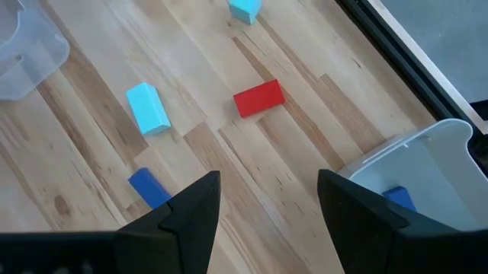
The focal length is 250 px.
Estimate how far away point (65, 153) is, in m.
0.35
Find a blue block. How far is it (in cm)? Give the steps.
Location: (142, 97)
Opposite edges: (137, 85), (157, 132)
Apparent size = √((157 − 137)² + (132 − 85)²) = 51 px
True size ≈ 6.5 cm
Depth = focal length × true size ÷ apparent size = 250 × 6.5 ÷ 51 = 31.9 cm
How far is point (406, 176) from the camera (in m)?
0.31
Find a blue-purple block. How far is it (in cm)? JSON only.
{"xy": [397, 194], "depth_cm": 30.0}
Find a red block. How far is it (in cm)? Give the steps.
Location: (260, 98)
Opposite edges: (237, 106), (281, 90)
Apparent size = √((281 − 237)² + (106 − 90)²) = 47 px
True size ≈ 6.0 cm
Depth = focal length × true size ÷ apparent size = 250 × 6.0 ÷ 47 = 31.9 cm
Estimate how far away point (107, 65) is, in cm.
35.2
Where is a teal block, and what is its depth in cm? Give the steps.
Location: (242, 12)
Opposite edges: (231, 12), (258, 12)
Apparent size = 258 − 231 = 27 px
True size ≈ 3.6 cm
Depth = focal length × true size ÷ apparent size = 250 × 3.6 ÷ 27 = 33.3 cm
